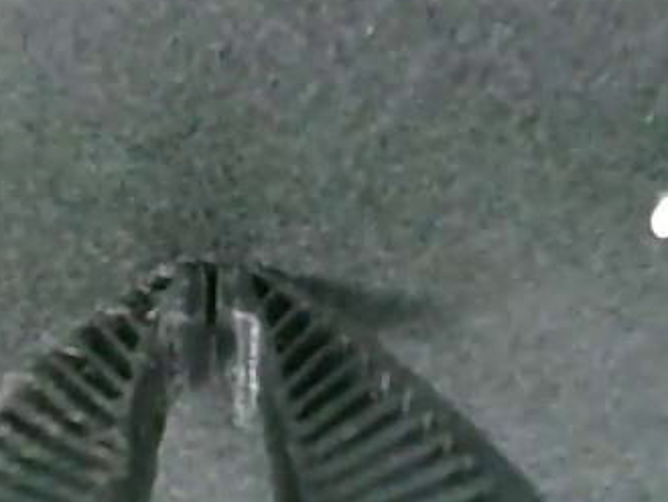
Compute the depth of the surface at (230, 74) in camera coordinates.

About 4.0 inches

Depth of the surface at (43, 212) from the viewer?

About 4.3 inches

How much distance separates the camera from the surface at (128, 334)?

About 4.2 inches

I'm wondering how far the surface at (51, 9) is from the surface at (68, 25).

About 0.1 inches

